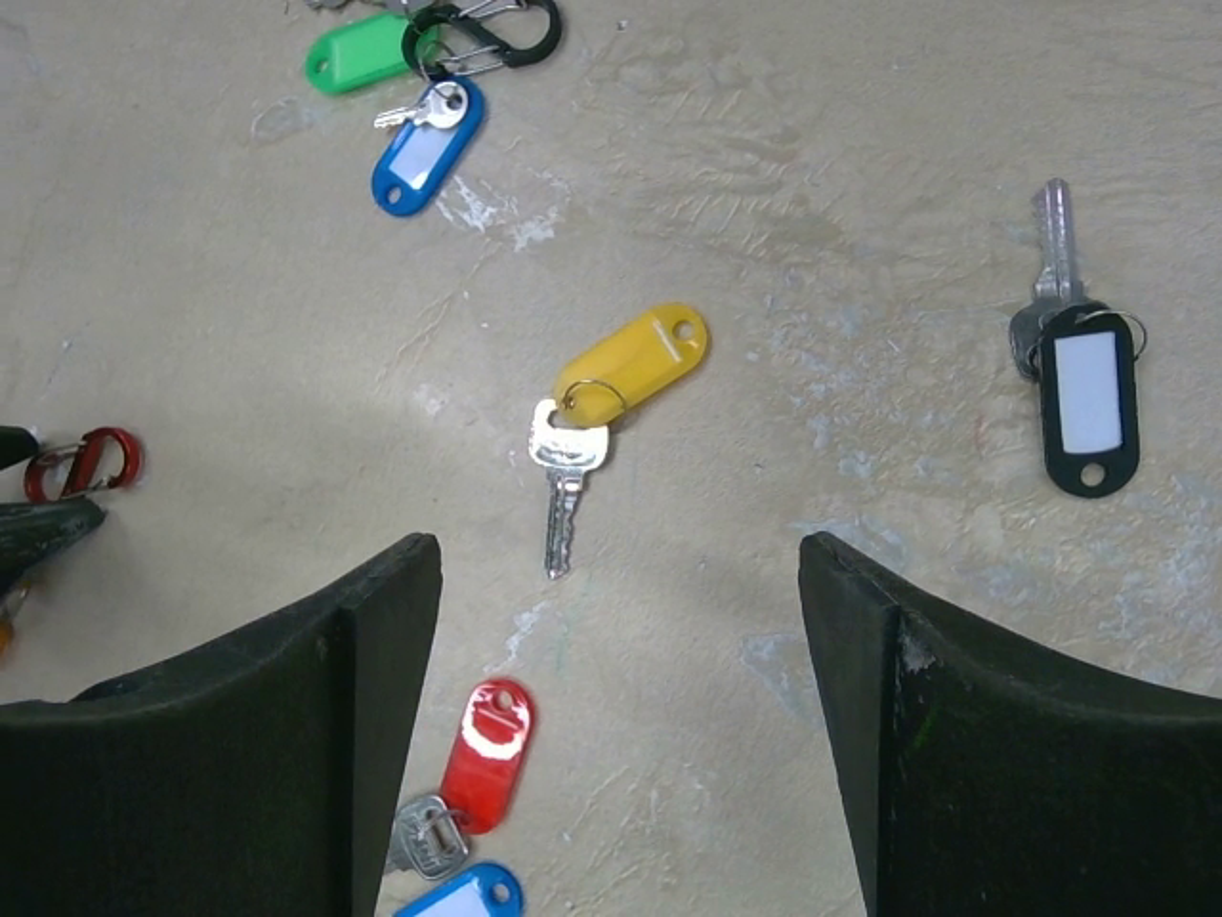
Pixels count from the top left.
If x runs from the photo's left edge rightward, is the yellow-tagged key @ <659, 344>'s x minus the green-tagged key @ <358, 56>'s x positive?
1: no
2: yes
2
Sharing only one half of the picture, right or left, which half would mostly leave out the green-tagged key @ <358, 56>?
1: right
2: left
1
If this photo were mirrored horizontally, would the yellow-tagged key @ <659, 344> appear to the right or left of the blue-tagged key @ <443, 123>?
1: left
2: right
1
